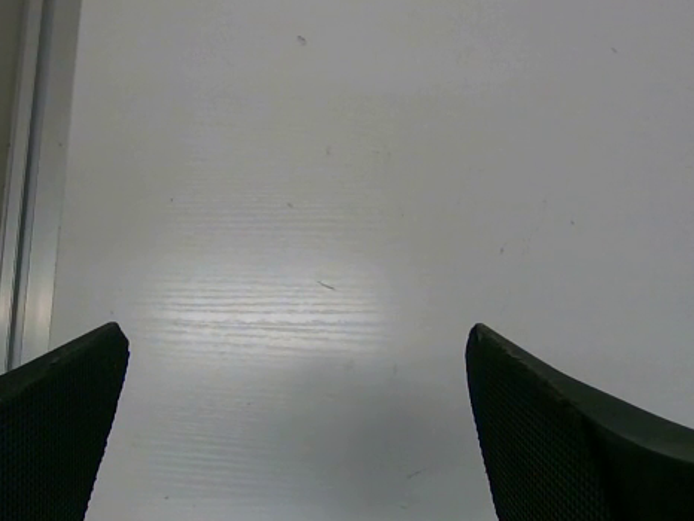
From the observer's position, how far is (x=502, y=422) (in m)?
0.12

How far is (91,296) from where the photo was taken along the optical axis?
364 mm

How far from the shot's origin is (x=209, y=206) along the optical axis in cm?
37.8

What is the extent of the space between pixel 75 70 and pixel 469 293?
30.4 centimetres

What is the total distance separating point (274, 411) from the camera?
1.177 feet

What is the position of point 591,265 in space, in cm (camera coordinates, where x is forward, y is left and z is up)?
(38.4, -15.7, -0.3)

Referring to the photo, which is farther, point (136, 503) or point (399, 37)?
point (399, 37)

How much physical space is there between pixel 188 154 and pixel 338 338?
15.6cm

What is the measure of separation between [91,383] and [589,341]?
32.9 cm

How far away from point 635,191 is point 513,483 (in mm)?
334

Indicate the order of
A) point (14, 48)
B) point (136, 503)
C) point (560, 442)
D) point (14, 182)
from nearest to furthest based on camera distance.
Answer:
1. point (560, 442)
2. point (136, 503)
3. point (14, 182)
4. point (14, 48)

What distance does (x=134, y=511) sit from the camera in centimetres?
34.4

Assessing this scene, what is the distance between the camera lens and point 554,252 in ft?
1.26

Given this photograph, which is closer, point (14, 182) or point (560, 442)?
point (560, 442)

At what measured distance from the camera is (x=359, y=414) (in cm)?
36.1

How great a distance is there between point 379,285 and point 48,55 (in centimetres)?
27.7

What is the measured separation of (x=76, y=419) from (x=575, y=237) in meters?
0.34

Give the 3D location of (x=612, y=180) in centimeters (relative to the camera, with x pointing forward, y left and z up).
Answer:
(39.4, -17.5, 5.2)

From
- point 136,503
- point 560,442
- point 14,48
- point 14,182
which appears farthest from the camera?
point 14,48

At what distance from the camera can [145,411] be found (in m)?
0.35

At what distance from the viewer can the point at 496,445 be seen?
0.12 m

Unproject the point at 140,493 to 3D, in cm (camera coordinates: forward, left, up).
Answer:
(34.6, 12.6, -14.2)

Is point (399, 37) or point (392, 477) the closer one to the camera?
point (392, 477)
